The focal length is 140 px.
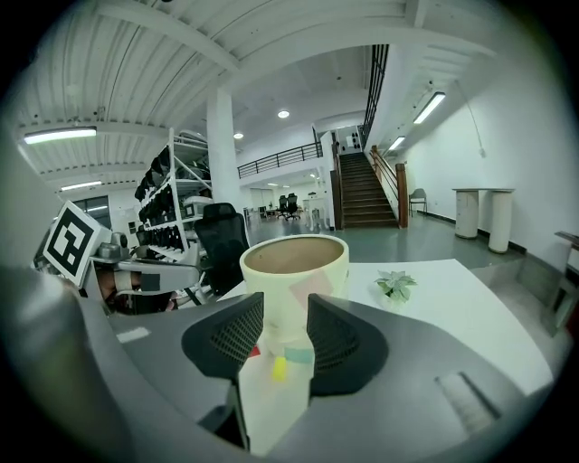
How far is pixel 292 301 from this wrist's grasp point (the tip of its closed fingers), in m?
0.05

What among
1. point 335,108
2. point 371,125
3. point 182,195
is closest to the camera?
point 182,195

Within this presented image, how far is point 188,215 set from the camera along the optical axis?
1.35m

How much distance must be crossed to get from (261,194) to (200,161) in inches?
203.08

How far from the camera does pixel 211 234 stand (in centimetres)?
117.3

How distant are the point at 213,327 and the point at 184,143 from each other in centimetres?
182.2

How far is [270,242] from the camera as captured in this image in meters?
0.28

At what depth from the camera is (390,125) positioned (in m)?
2.27

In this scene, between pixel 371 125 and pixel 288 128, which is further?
pixel 288 128

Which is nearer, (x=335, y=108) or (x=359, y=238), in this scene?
(x=359, y=238)

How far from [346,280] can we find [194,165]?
1.71 metres

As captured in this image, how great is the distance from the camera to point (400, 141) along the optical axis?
8.565ft

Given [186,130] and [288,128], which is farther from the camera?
[288,128]

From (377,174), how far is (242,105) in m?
5.58

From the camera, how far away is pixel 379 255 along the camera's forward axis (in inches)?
58.16

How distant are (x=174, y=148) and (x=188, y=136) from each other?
21.9 centimetres

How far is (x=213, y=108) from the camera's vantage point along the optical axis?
1.22 metres

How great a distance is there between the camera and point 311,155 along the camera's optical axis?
19.270 ft

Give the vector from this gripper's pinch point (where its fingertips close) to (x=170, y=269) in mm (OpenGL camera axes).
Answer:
(-122, 8, -13)

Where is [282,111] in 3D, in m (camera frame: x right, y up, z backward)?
(-0.237, 4.901, -4.761)

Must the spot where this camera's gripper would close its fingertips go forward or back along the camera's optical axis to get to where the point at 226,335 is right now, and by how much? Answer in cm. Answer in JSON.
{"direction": "back", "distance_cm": 4.3}

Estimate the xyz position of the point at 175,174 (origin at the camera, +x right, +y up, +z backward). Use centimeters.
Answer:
(-126.5, 59.6, -123.3)

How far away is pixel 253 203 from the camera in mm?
6640

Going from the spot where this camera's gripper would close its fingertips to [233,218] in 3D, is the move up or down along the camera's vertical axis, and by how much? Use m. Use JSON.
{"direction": "up", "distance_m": 0.149}

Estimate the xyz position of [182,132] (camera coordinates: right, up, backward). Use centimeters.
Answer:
(-115.5, 104.0, -108.7)

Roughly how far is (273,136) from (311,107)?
2.29 m

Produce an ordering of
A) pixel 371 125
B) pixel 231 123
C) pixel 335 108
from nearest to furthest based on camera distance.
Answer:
1. pixel 231 123
2. pixel 371 125
3. pixel 335 108
